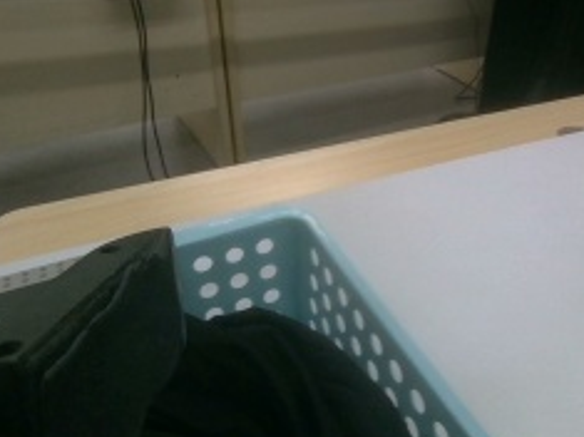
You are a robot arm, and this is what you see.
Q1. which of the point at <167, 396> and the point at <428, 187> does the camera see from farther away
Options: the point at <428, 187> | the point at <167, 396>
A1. the point at <428, 187>

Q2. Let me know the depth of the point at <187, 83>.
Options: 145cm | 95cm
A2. 145cm

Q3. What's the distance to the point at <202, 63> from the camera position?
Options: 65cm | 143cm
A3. 143cm

